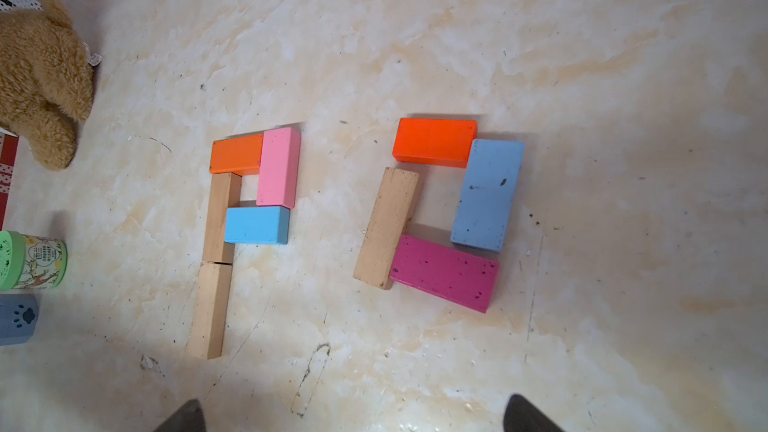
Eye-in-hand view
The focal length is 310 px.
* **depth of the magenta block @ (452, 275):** 18 centimetres
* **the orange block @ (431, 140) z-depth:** 20 centimetres
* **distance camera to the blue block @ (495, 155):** 18 centimetres
